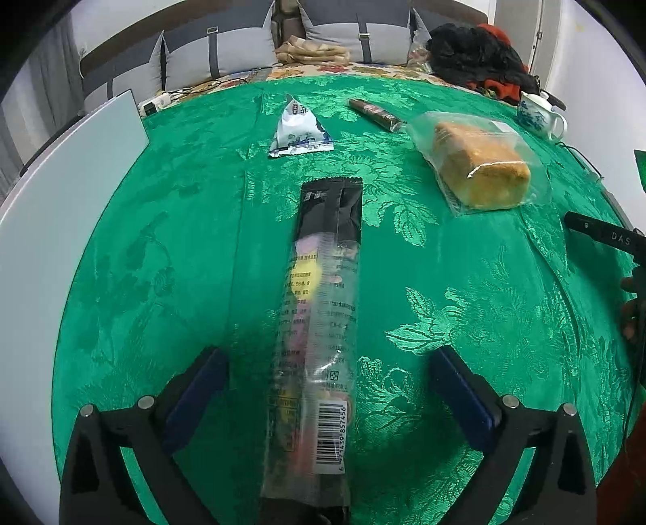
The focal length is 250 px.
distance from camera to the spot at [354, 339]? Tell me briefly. Looking through the camera, the spot at [354, 339] is about 0.113 m away.
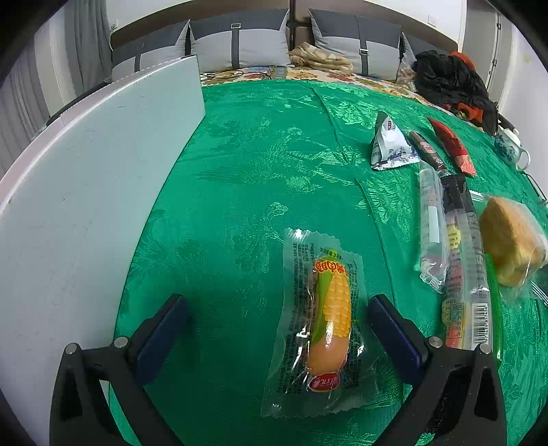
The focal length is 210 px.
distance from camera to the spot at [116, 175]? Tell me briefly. Looking through the camera, the spot at [116, 175] is about 0.103 m away.
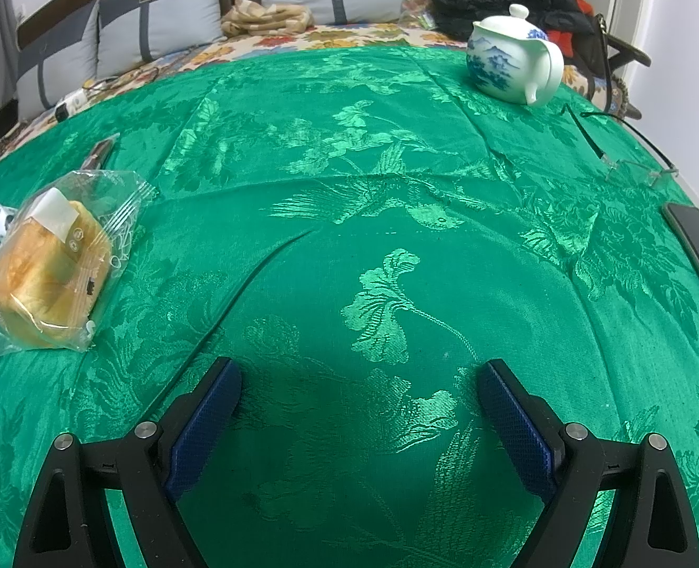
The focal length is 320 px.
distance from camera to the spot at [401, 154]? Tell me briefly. Looking through the camera, the spot at [401, 154] is about 0.198 m away.
